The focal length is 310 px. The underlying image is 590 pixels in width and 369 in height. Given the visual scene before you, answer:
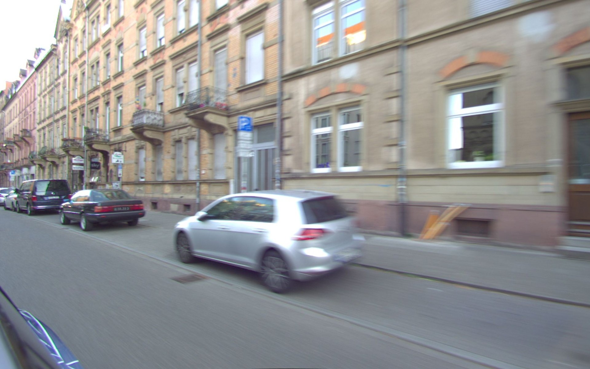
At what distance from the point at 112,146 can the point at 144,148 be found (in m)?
5.03

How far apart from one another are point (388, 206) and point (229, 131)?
7559 mm

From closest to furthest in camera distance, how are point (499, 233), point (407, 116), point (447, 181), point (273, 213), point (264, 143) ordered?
point (273, 213)
point (499, 233)
point (447, 181)
point (407, 116)
point (264, 143)

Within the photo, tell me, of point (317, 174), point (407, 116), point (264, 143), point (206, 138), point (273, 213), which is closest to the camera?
point (273, 213)

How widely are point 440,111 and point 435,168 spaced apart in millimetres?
1371

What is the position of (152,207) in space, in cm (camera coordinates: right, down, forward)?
(-780, 131, 1733)

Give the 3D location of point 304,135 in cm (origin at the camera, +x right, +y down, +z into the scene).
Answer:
(48, -152, 1005)

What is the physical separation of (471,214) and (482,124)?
5.91 metres

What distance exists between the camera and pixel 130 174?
769 inches

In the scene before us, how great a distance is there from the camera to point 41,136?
35982 mm

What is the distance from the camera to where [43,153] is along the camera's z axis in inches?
1182

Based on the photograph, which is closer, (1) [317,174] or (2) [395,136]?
(2) [395,136]

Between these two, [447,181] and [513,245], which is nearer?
[513,245]

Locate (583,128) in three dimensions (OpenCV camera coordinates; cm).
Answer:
(575, -105, 602)

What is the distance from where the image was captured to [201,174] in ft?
46.9

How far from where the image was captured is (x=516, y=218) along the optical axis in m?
6.48

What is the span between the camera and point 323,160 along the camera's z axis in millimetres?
10138

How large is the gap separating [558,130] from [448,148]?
6.74 ft

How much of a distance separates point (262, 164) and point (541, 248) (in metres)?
8.63

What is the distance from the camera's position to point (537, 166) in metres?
6.28

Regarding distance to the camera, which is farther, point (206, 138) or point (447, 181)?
point (206, 138)

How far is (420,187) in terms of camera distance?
7828 mm

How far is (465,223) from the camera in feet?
23.6
